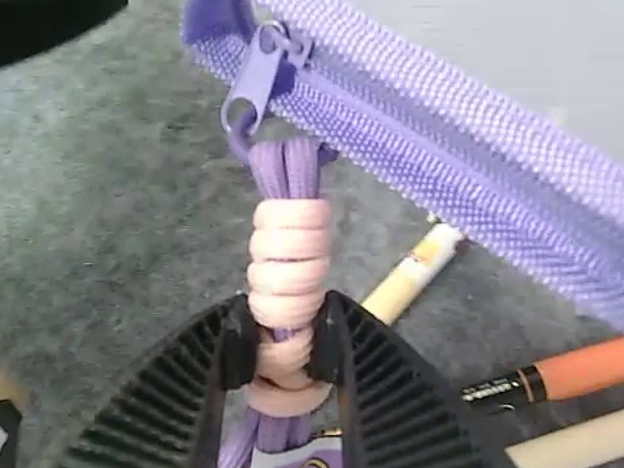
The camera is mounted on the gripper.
am i right that the spot at (482, 366) is further from camera than the spot at (32, 113)
Answer in JSON. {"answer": false}
am i right that the spot at (321, 326) is further from camera than the spot at (189, 137)
Answer in JSON. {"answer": false}
What distance is the spot at (530, 3) from the camera at (m)? Answer in JSON. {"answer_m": 0.218}
How much distance separates the camera from the spot at (573, 124) (m)? Answer in JSON. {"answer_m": 0.206}
Camera distance of the spot at (502, 91) (m)? Answer in JSON. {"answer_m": 0.211}
